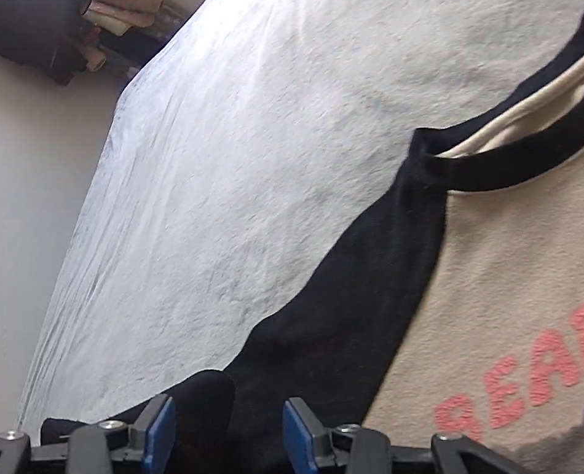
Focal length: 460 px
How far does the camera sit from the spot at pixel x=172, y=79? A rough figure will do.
1066 mm
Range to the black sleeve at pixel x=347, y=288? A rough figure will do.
266 mm
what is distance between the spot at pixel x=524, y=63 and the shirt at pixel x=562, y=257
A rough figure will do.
126 mm
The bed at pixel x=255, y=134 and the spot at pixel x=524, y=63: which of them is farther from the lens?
the bed at pixel x=255, y=134
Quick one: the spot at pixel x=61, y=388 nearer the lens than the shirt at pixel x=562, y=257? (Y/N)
N
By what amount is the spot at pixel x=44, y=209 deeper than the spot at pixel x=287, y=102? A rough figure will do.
1388 mm
